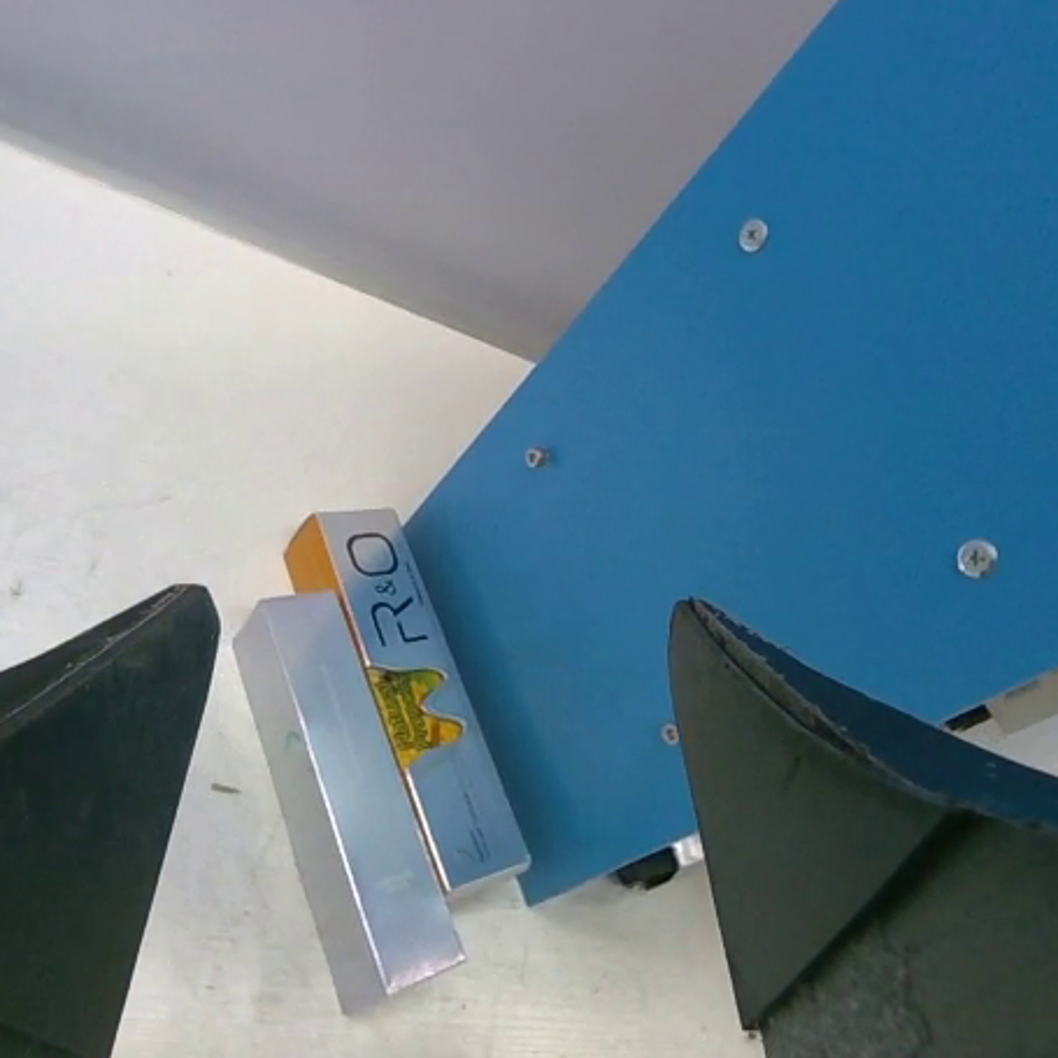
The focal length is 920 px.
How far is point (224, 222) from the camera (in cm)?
61.4
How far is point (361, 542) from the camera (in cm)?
44.9
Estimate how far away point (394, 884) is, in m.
0.360
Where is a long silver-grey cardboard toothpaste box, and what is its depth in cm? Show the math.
Location: (347, 552)
Opposite edges: (331, 515), (478, 885)
Apparent span = √((478 − 331)² + (885 − 515)²) = 398 px
Actual span ≈ 18.2 cm
Distance = focal length × actual span ÷ apparent span = 920 × 18.2 ÷ 398 = 42.1 cm
